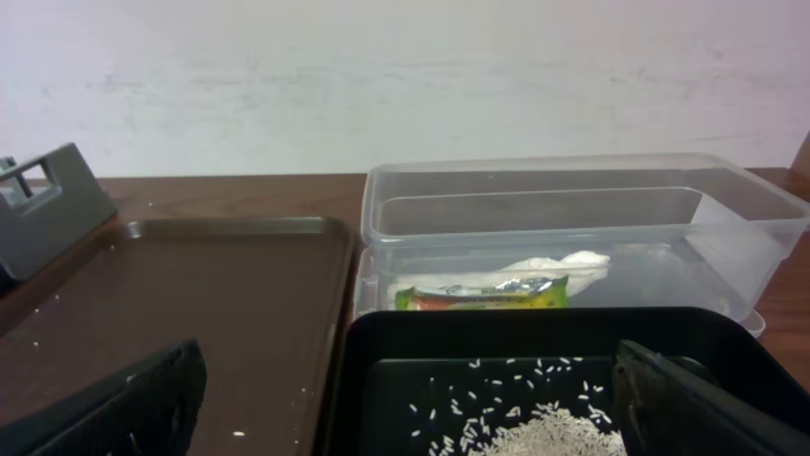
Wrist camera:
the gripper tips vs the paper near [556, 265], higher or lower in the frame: Lower.
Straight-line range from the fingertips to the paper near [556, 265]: 9.5 in.
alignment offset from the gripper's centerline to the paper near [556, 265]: 4.5 in right, 3.2 in down.
